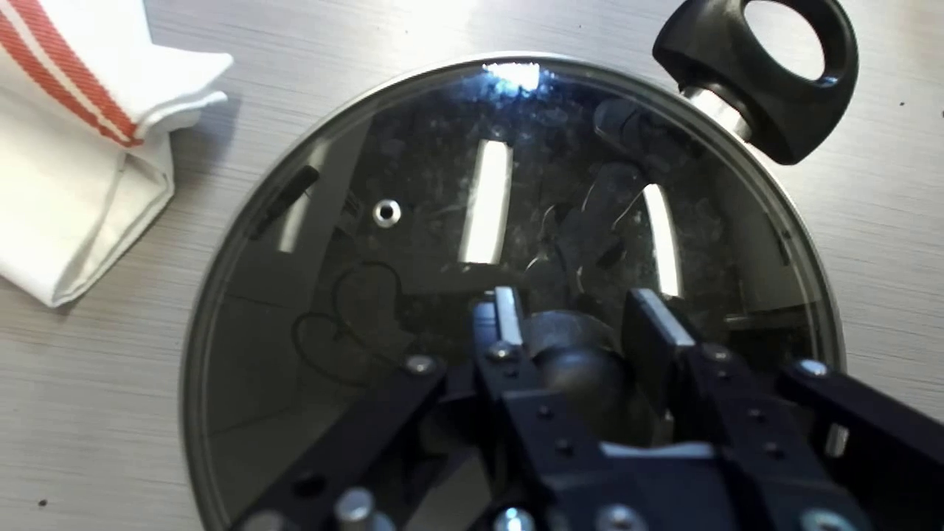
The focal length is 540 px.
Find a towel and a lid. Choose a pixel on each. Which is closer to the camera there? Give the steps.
Towel: at (103, 91), depth ≈ 22.3 cm
Lid: at (522, 172), depth ≈ 20.2 cm
Depths: 20.2 < 22.3
Answer: lid
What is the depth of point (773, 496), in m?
0.076
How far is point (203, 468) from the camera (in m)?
0.190
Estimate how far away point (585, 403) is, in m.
0.157
